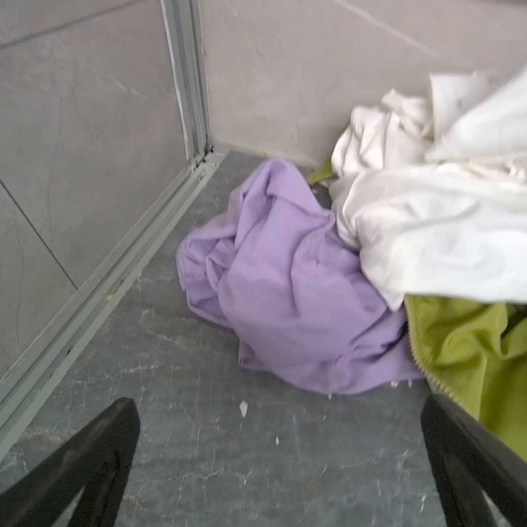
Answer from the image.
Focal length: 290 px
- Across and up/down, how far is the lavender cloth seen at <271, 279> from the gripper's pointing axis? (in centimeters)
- Left by 0.5 centimeters, then down by 4.4 centimeters.
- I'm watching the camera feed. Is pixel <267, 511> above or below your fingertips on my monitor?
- Below.
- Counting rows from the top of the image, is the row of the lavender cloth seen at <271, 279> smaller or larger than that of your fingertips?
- Smaller.
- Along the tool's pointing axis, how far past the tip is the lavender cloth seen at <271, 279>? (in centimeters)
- Approximately 15.3 centimeters.
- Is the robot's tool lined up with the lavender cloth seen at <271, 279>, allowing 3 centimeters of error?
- No.
